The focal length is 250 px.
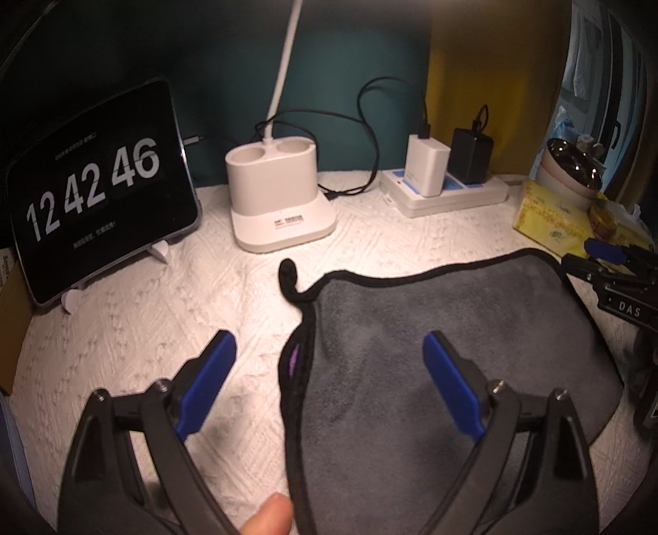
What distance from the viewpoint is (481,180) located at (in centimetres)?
27.4

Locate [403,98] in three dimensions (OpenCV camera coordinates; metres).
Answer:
(0.091, -0.199, 0.241)

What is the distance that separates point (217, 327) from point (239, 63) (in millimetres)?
258

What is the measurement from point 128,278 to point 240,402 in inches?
6.91

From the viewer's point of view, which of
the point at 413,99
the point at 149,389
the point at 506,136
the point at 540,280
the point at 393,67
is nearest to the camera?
the point at 149,389

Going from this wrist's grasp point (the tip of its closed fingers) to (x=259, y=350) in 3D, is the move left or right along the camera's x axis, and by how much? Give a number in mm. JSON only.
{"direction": "left", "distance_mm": 45}

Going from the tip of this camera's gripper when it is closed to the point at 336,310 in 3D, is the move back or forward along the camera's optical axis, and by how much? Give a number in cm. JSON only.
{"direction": "forward", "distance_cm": 2.8}

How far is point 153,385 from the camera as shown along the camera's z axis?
6.5 centimetres

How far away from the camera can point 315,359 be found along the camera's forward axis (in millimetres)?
144

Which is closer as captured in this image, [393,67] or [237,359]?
[237,359]

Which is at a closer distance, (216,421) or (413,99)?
(216,421)

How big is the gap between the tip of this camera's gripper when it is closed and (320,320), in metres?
0.027

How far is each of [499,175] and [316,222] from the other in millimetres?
336

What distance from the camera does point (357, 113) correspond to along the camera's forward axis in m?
0.248

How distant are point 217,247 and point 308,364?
0.148 meters

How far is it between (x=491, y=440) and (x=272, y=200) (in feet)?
0.800

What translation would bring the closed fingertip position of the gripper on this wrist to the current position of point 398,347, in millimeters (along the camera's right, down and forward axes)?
(47, 18, 21)

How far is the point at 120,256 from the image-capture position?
194 mm

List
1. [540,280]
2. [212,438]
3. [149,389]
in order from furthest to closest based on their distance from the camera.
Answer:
[540,280], [212,438], [149,389]

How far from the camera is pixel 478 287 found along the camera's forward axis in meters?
0.186

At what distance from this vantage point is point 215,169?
11.06 inches

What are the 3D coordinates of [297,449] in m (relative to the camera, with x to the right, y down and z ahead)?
(-0.015, 0.097, 0.107)

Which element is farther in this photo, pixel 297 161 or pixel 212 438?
pixel 297 161

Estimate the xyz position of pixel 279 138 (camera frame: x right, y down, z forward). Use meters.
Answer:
(-0.052, -0.139, 0.248)

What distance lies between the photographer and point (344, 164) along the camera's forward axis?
30.1cm

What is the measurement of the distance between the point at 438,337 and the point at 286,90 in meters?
0.258

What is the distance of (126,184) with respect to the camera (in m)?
0.184
